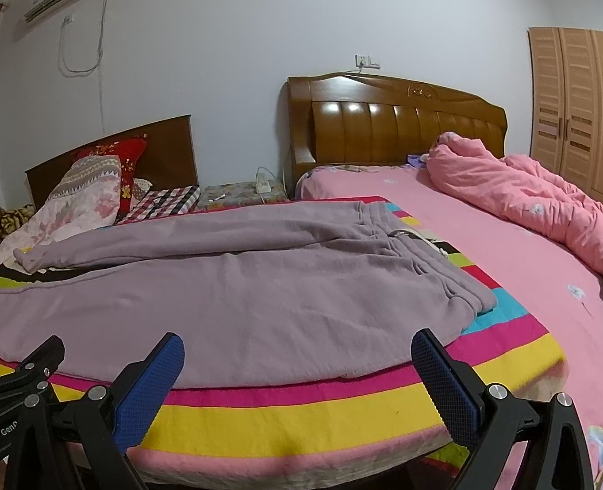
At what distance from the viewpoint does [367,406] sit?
0.186 m

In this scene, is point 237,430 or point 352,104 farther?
point 352,104

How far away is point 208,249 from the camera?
0.414 meters

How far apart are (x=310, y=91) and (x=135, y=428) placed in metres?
1.697

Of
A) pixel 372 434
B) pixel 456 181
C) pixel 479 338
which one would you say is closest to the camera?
pixel 372 434

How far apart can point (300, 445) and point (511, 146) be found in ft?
9.308

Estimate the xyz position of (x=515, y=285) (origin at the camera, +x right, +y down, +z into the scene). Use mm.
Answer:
(463, 80, 454)

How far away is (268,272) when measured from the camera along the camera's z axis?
0.362 meters

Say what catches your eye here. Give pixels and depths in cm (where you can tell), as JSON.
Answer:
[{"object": "bunched pink quilt", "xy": [541, 205]}, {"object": "striped blanket", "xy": [297, 417], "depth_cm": 18.2}, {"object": "pink sheet", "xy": [497, 249], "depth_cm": 60.1}, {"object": "waistband", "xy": [430, 267], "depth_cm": 34.0}]

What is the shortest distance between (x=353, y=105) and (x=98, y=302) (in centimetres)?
162.6

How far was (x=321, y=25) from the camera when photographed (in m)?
1.346

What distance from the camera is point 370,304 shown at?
11.08 inches

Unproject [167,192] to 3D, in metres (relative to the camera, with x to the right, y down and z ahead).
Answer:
(-0.829, -0.334, 1.530)

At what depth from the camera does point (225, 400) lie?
197 millimetres

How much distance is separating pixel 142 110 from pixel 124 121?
0.149 m

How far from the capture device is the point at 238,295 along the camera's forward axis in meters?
0.318

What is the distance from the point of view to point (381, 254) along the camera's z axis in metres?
0.387

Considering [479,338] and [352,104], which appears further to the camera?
[352,104]
